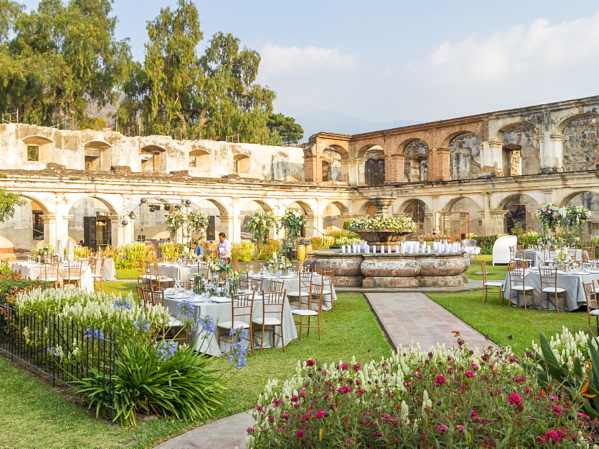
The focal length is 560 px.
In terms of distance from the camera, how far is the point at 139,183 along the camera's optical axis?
88.6ft

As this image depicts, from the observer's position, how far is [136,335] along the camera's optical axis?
20.3 ft

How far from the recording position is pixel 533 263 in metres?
18.5

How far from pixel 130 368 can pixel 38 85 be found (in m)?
32.1

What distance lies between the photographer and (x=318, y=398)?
140 inches

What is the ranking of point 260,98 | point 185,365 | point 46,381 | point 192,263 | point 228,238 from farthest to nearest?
point 260,98
point 228,238
point 192,263
point 46,381
point 185,365

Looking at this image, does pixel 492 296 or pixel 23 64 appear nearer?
pixel 492 296

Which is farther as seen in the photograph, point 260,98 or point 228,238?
point 260,98

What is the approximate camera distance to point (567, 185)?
1084 inches

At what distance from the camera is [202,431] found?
5.07 meters

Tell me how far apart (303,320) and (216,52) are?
111 feet

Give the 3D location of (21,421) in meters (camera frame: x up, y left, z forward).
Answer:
(-1.90, 2.69, 5.37)

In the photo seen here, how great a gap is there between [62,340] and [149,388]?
1801mm

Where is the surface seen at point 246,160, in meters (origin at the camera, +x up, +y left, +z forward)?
(4.04, 3.35, 35.34)

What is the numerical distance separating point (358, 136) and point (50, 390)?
31.8m

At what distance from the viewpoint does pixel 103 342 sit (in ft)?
18.4

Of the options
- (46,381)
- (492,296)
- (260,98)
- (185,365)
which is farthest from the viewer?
(260,98)

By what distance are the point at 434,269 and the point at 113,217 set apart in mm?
16635

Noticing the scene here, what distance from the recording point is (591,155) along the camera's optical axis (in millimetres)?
33809

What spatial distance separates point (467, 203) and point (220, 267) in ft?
101

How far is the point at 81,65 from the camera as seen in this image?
34.4 meters

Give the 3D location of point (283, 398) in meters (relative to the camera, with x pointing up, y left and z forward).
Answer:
(-1.21, 0.11, 3.91)

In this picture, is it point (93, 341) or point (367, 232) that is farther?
point (367, 232)
